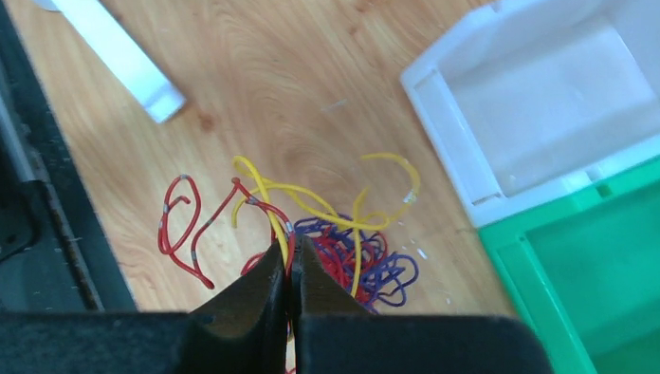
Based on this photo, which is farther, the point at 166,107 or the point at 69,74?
the point at 69,74

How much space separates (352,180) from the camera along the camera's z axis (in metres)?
0.32

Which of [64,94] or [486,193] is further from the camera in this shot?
[64,94]

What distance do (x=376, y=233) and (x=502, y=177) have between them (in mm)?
102

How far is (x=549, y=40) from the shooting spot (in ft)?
1.04

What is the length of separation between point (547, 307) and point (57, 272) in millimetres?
361

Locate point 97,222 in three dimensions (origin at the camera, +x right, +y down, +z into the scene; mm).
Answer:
(-198, 30, 335)

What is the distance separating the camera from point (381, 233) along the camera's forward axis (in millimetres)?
307

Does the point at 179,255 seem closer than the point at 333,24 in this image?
Yes

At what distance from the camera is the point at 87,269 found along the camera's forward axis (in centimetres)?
33.3

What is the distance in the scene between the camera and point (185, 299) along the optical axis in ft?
1.01

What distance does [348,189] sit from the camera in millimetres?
315

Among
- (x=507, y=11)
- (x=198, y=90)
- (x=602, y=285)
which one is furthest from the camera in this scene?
(x=198, y=90)

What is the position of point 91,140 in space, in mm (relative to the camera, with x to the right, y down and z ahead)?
(-203, -40, 335)

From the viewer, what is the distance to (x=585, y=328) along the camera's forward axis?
286 millimetres

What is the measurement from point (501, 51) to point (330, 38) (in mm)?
131

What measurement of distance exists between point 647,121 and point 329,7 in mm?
256

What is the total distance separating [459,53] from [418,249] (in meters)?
0.14

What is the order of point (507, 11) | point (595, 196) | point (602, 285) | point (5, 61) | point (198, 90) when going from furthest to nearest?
point (5, 61)
point (198, 90)
point (602, 285)
point (507, 11)
point (595, 196)

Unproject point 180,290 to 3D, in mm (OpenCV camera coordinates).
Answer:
(-116, 81, 310)

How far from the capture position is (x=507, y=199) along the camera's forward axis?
255 mm

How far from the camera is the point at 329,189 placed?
0.32 metres

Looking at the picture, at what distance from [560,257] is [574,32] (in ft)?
0.56
